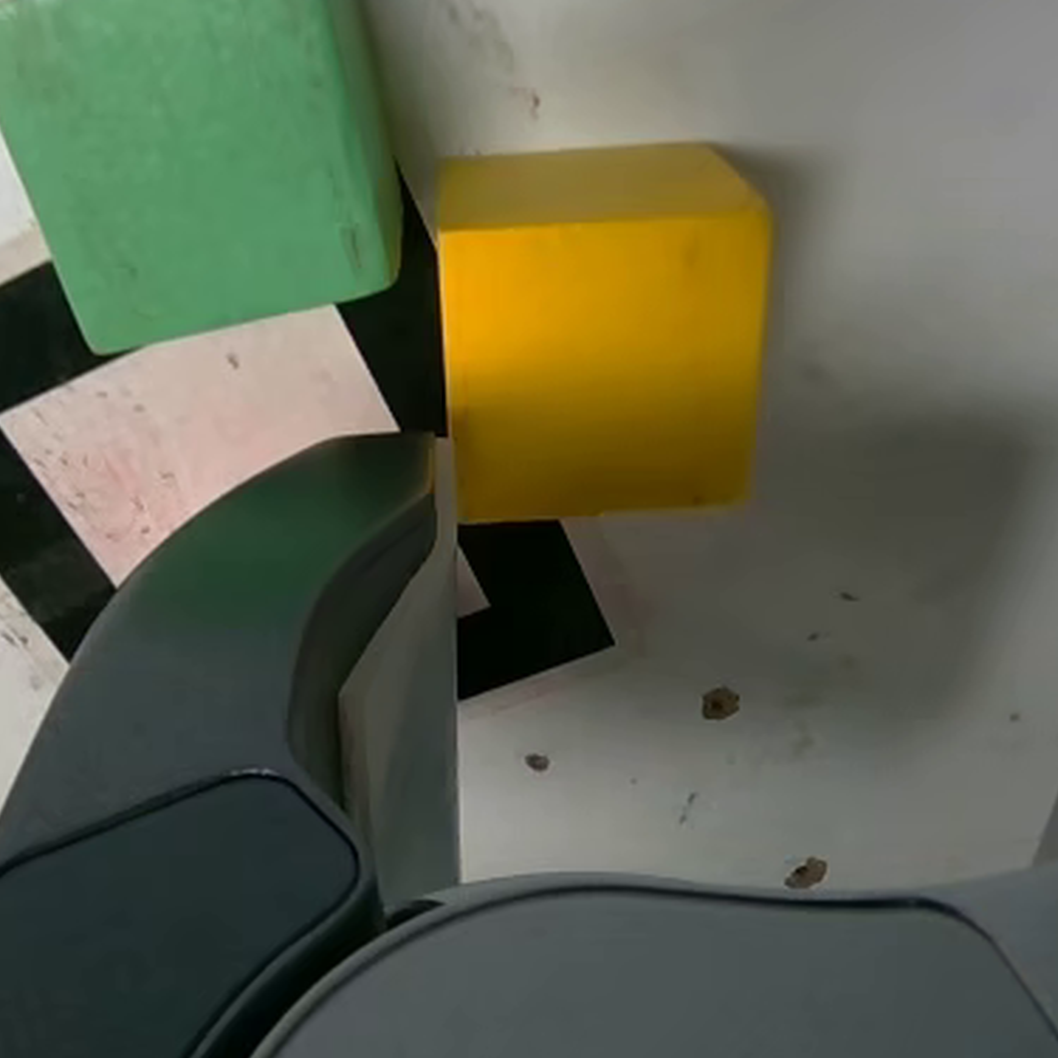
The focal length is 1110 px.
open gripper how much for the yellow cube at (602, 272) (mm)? 38mm
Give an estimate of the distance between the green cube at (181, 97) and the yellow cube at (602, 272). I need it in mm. 52mm
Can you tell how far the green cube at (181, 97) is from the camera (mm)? 123mm
